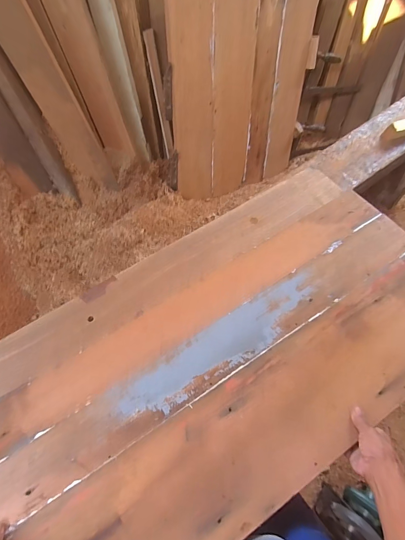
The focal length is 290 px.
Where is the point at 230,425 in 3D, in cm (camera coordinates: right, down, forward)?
(5.8, 32.8, 59.9)

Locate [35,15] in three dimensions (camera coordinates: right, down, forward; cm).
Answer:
(-48.8, -74.2, 86.7)

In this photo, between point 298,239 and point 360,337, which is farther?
point 298,239

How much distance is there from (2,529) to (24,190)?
101.1cm

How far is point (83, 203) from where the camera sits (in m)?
1.195

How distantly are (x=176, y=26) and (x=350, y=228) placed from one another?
0.822 meters

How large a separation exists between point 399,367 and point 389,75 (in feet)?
4.895

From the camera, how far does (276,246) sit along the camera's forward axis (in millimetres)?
815

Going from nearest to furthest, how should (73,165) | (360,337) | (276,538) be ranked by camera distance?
(276,538) → (360,337) → (73,165)

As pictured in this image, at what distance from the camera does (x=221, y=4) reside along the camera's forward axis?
0.983 meters

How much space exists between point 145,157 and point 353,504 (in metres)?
1.537

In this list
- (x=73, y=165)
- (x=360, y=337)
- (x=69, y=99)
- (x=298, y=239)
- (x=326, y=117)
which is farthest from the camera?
(x=326, y=117)

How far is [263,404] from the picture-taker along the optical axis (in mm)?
619

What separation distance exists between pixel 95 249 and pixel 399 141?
1.174 metres

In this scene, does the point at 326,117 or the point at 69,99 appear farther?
the point at 326,117

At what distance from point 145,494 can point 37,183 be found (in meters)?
1.081

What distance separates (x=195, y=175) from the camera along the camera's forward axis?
127.8 centimetres

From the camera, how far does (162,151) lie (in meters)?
1.357

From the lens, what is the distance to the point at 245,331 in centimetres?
70.1

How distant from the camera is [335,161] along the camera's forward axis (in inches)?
39.66

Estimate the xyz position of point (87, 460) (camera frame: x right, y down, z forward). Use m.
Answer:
(-0.235, 0.389, 0.562)

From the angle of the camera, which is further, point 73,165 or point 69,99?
point 73,165

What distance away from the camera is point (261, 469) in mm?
561
